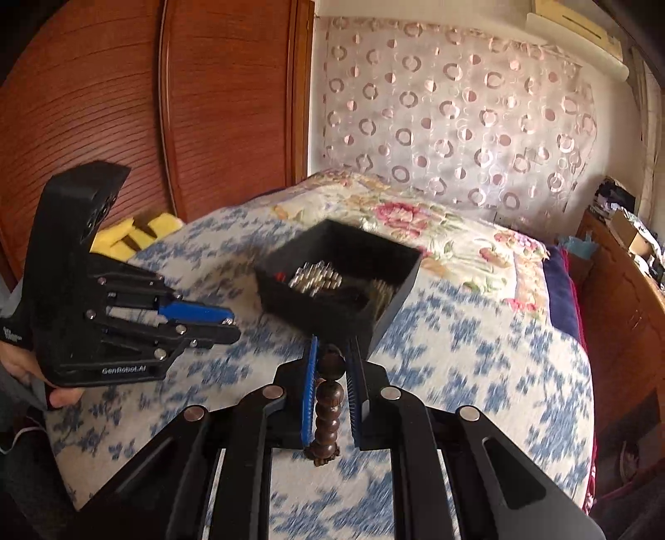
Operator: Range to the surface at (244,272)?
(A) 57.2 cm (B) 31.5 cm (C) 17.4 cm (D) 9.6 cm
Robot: B
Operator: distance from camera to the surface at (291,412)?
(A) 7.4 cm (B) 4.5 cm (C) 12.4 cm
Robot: A
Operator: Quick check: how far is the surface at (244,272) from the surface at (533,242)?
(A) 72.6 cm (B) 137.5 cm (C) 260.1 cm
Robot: B
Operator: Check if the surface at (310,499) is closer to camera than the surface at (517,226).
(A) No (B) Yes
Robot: B
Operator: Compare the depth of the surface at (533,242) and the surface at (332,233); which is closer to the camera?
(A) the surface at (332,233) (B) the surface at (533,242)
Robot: A
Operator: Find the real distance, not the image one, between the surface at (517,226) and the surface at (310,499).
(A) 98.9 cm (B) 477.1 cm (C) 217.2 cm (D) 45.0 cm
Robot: C
